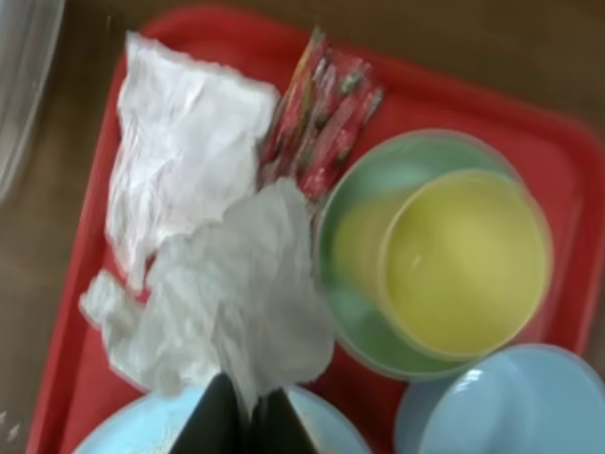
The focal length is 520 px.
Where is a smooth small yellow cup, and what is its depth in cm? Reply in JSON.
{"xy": [442, 246], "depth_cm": 22.9}
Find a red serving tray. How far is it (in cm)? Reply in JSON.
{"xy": [556, 152], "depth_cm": 31.6}
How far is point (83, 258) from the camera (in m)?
0.255
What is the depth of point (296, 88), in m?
0.260
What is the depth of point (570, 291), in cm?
31.8
